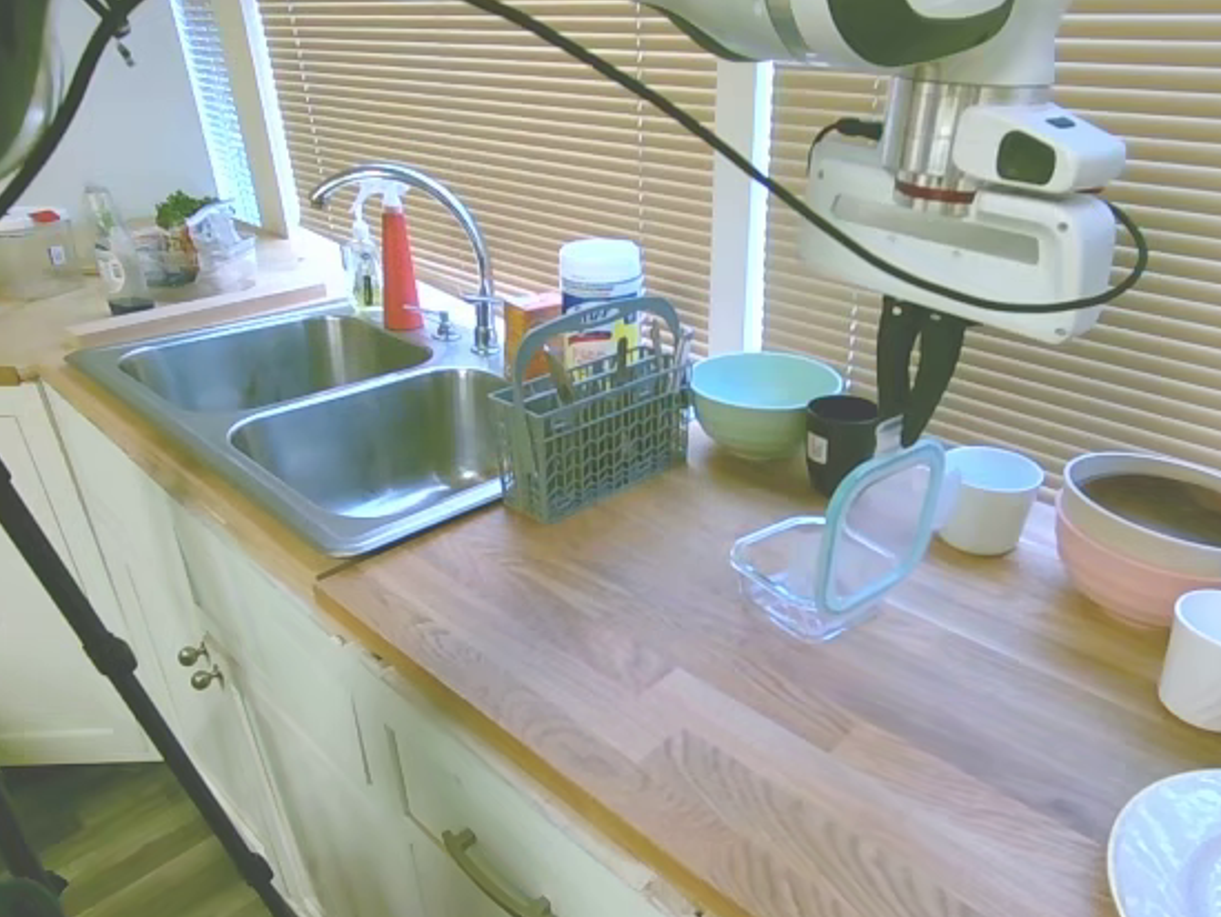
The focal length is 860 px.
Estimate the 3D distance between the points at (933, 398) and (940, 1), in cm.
24.2
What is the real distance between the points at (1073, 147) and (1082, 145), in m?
0.006
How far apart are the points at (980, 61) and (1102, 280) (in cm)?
12.9
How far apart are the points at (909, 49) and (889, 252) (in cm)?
14.7
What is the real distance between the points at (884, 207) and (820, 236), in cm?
5.1
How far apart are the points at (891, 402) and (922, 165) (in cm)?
15.7
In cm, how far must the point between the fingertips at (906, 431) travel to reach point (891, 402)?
2.5
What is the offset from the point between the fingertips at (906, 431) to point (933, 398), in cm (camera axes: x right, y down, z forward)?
1.1, -1.9, -2.4
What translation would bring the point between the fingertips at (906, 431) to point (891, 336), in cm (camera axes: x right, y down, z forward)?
-1.8, -5.8, -3.0
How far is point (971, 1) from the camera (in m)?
0.384
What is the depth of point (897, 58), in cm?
39.9
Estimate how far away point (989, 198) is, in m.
0.460
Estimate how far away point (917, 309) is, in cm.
53.9
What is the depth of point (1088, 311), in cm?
46.0
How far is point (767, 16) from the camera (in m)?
0.418
